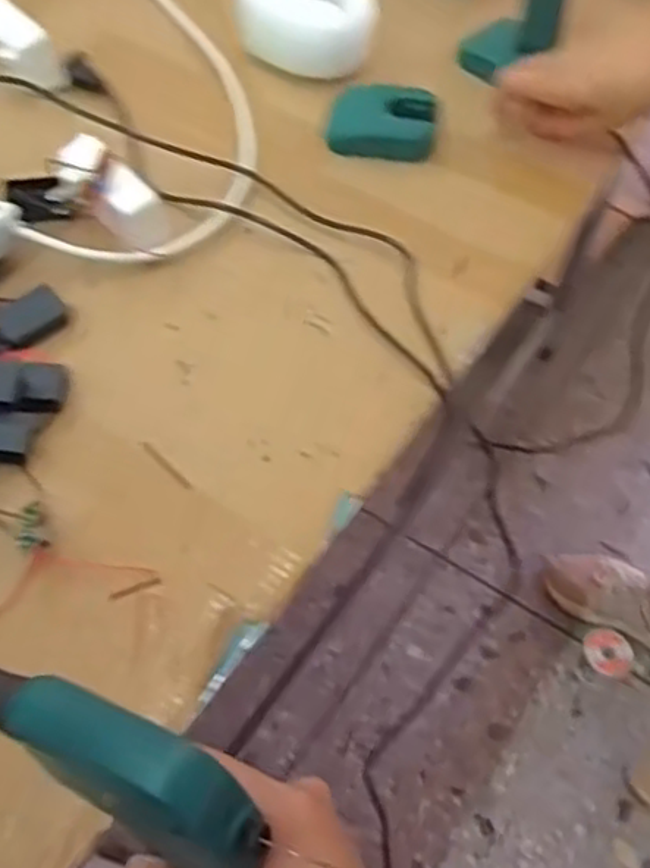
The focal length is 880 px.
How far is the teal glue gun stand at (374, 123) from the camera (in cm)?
71.0
